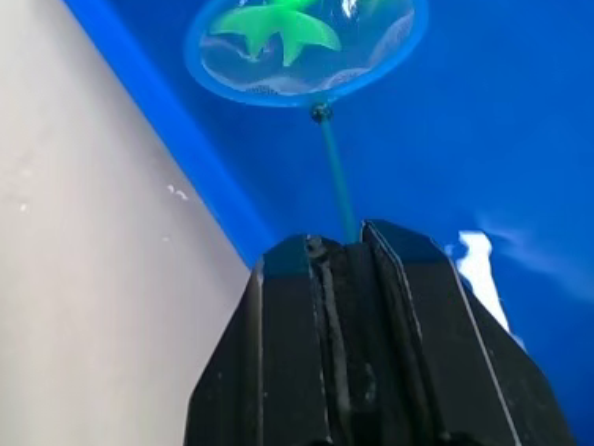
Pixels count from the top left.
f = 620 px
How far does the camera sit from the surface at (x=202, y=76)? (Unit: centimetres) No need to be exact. 19 cm
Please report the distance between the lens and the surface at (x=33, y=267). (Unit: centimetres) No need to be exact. 24 cm
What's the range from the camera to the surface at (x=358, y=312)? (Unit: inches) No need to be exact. 3 in
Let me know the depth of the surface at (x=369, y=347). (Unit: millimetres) 67 mm
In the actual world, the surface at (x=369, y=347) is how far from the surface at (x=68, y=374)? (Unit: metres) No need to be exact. 0.18 m
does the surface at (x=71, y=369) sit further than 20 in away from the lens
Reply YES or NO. NO
